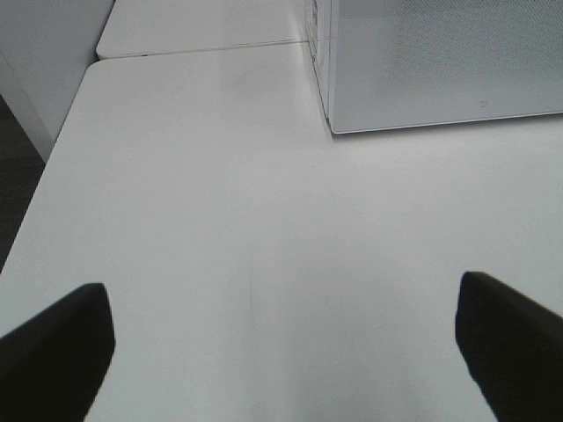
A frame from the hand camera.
Distance and direction, both horizontal and vertical, from the gripper's aim to the microwave @ (399, 63)?
(a) 133 millimeters to the right / 35 millimeters up (b) 133 millimeters to the left / 35 millimeters down (c) 133 millimeters to the left / 35 millimeters up (d) 133 millimeters to the right / 35 millimeters down
-> (a)
After a 900 millimeters push forward along its pointing axis, is the end effector still shy of the microwave @ (399, 63)?
(a) Yes (b) No
-> (b)
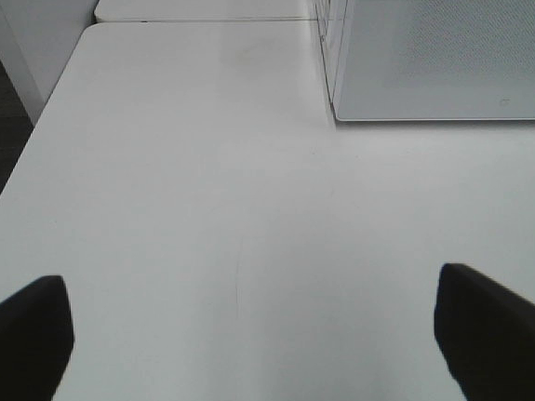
Distance and direction, both horizontal and vertical, from the gripper's aim to the microwave @ (419, 47)?
(a) 172 millimeters to the left / 32 millimeters down (b) 172 millimeters to the right / 32 millimeters down (c) 172 millimeters to the right / 32 millimeters up (d) 172 millimeters to the left / 32 millimeters up
-> (c)
After a 600 millimeters push forward along its pointing axis, is the end effector still shy of the microwave @ (419, 47)?
(a) No (b) Yes
-> (a)
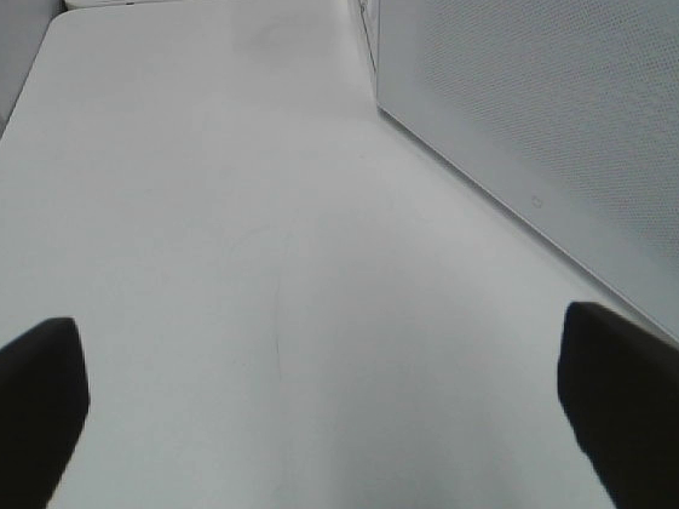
Distance and direction, both horizontal and vertical, from the gripper's aim to the microwave @ (537, 53)?
(a) 136 millimeters to the left / 22 millimeters up (b) 136 millimeters to the right / 22 millimeters down (c) 136 millimeters to the right / 22 millimeters up (d) 136 millimeters to the left / 22 millimeters down
-> (c)
After a 600 millimeters push forward along its pointing axis, is the end effector still shy of the microwave @ (537, 53)?
(a) No (b) Yes
-> (a)
